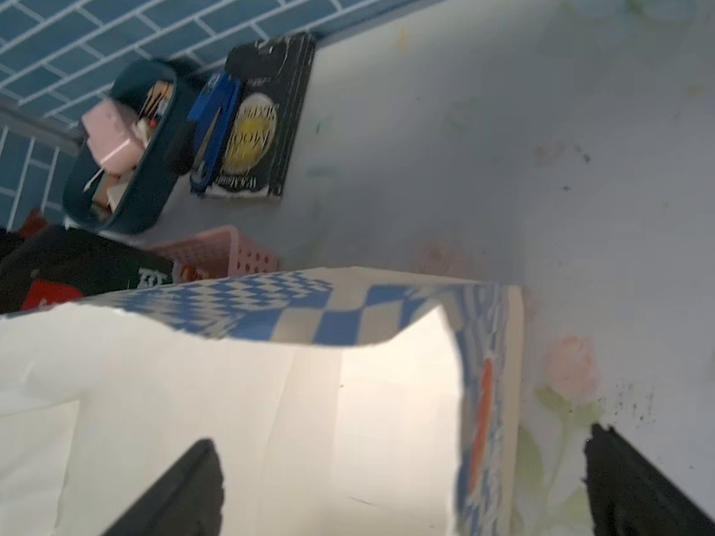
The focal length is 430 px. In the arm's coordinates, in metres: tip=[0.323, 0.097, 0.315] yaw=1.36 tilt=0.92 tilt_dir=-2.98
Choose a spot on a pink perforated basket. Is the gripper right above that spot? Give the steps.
Pink perforated basket: pixel (219, 252)
Going straight down, the gripper lands at: (558, 405)
Gap right in the picture ≈ -0.345 m
Gap up in the picture ≈ 0.145 m
Picture right, in the arm's axes = (cos(yaw), sin(yaw)) = (cos(1.36), sin(1.36)) = (0.209, 0.978)
Picture up, in the arm's axes = (-sin(yaw), cos(yaw)) = (-0.978, 0.209)
Move = gap right × picture right + gap up × picture up = -0.345 × (0.209, 0.978) + 0.145 × (-0.978, 0.209) = (-0.214, -0.307) m
Target = tip + move = (0.323, 0.097) + (-0.214, -0.307) = (0.109, -0.210) m
Distance to move = √((-0.214)² + (-0.307)²) = 0.374 m
Lined up (within 0.02 m)? 0.374 ≥ 0.02, so no
